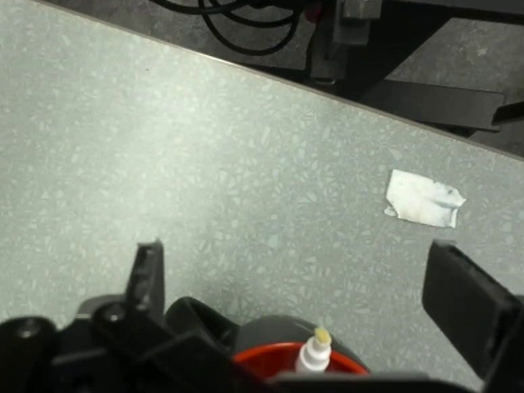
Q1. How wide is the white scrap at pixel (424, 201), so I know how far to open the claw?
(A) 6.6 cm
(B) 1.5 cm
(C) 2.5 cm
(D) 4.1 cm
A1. C

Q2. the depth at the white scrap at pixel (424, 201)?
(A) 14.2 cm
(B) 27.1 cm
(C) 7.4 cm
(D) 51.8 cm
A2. B

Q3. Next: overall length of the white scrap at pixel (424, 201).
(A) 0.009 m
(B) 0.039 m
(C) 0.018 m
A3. B

